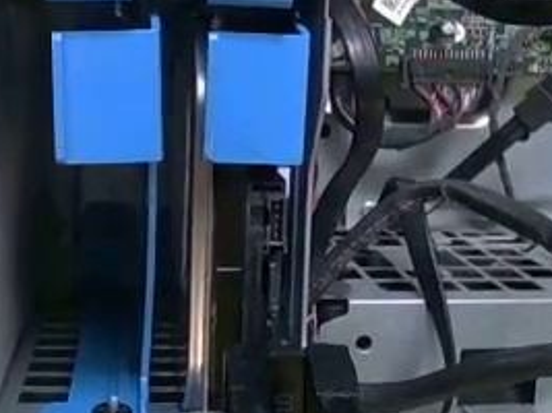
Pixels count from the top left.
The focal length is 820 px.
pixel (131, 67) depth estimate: 156 millimetres
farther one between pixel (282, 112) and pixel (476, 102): pixel (476, 102)
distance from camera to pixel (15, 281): 228 millimetres
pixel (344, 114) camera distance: 303 millimetres
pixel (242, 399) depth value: 143 millimetres
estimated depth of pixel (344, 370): 146 millimetres
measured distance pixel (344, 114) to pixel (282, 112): 143 millimetres
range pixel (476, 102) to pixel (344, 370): 187 millimetres
